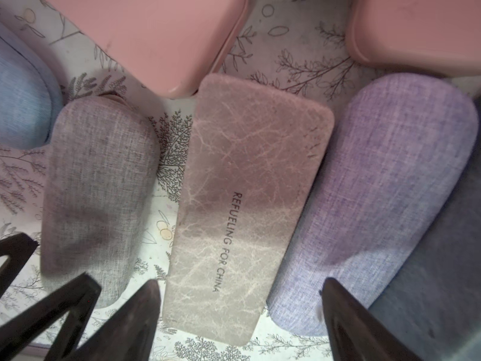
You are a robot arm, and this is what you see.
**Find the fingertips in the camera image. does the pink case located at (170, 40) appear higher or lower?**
higher

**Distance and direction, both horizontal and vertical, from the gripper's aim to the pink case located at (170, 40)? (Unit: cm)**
left: 4.4, up: 10.3

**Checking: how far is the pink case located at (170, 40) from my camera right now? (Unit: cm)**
12.2

